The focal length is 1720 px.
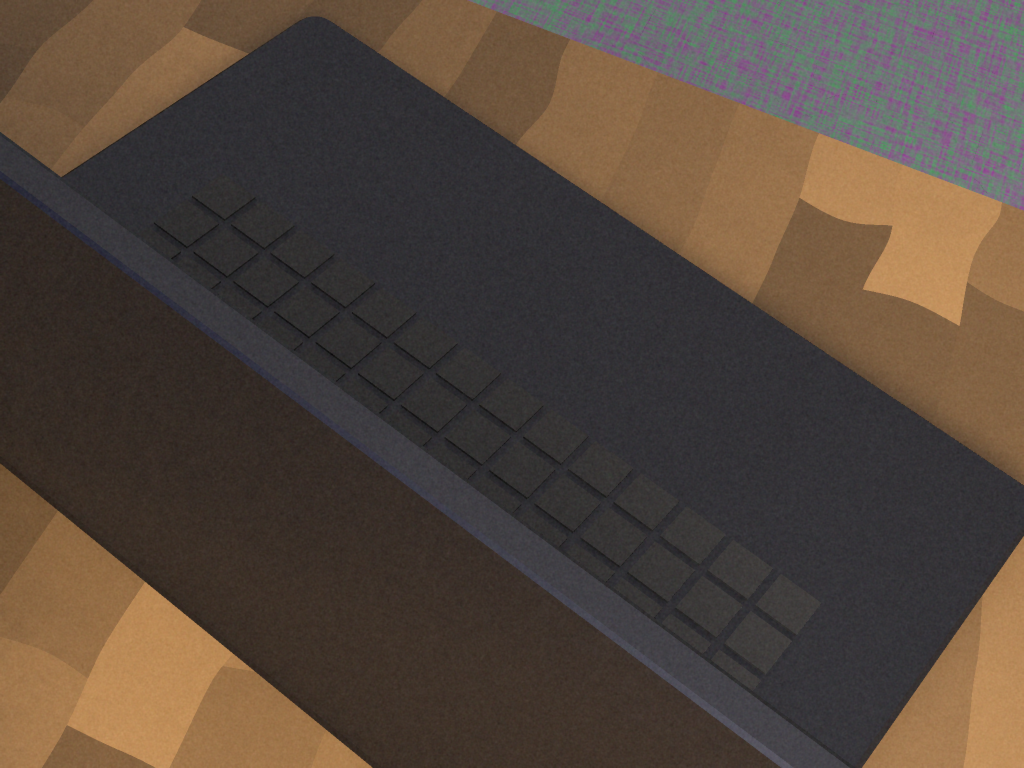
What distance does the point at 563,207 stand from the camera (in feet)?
2.123

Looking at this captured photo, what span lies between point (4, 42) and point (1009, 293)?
406mm

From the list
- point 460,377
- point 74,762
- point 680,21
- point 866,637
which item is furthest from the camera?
point 680,21

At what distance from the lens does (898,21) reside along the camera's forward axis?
6.128ft

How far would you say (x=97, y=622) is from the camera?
20.52 inches

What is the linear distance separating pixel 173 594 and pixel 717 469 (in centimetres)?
18.7

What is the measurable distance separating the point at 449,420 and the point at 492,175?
0.392 feet

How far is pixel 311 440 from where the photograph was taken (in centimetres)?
32.9

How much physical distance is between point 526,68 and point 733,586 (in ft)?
0.849

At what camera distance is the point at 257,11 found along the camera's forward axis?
27.66 inches

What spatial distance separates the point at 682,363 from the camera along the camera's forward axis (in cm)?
61.0

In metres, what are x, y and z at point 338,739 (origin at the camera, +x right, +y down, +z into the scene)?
(-0.052, 0.106, 0.509)

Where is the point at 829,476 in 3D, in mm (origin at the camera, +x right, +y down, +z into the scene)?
(109, 32, 590)

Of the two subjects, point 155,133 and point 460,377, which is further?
point 155,133

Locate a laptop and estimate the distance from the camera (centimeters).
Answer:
(507,387), 58.8 centimeters

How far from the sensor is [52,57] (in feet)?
2.185

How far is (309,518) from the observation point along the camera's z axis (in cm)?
36.7

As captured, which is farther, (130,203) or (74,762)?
(130,203)
